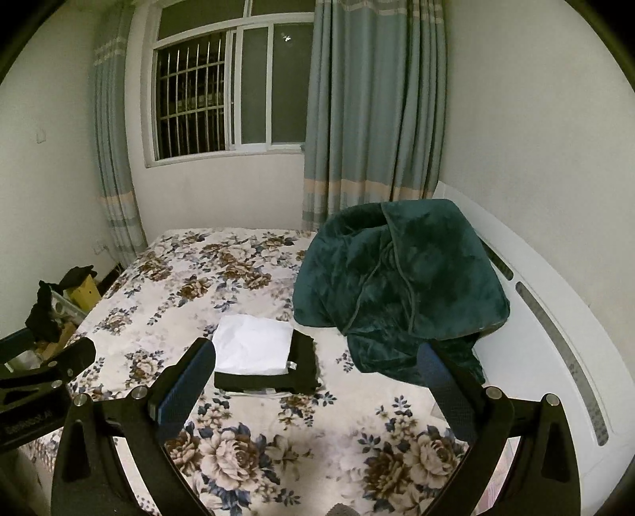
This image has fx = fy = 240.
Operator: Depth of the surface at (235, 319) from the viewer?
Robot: 702 mm.
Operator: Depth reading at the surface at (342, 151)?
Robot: 1401 mm.
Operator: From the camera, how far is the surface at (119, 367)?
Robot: 637 mm.
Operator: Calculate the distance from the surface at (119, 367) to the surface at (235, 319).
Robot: 540 mm.
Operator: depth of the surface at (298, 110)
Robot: 1386 mm.
